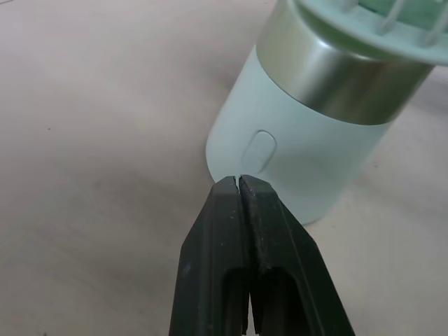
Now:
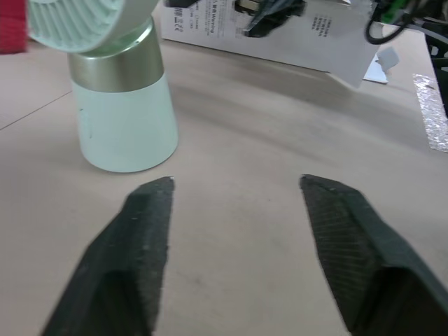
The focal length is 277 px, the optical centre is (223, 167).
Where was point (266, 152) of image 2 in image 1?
hidden
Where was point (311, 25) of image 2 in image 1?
out of view
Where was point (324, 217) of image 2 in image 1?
on the gripper
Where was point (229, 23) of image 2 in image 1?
out of view
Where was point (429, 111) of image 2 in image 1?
out of view
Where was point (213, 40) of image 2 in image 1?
out of view
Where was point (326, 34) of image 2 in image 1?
out of view
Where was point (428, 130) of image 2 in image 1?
out of view
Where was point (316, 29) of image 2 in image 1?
out of view
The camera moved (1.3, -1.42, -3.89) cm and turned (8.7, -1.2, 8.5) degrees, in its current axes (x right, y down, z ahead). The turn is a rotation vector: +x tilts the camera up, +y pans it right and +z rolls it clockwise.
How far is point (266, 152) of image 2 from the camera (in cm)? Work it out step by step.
Same point in image 1: hidden, so can't triangulate
Depth by eye ~ 24.9 cm
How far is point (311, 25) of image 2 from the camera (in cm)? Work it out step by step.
Same point in image 1: out of view, so can't triangulate
Depth by eye ~ 34.6 cm
